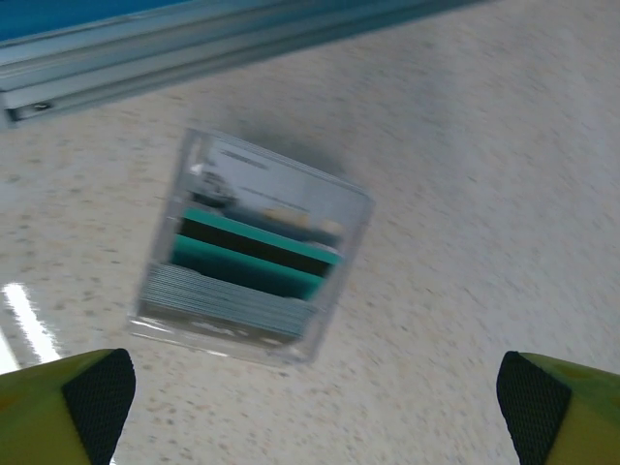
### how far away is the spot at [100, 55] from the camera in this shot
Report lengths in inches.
The distance between the lens and the spot at [100, 55] is 8.9in.

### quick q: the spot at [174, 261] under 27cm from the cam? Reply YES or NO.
YES

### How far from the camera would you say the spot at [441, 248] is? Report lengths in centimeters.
The camera sees the spot at [441, 248] at a depth of 29.8cm.

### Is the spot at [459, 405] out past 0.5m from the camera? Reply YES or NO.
NO

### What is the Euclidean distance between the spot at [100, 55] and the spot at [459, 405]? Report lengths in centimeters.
Between the spot at [100, 55] and the spot at [459, 405], the distance is 36.0cm.

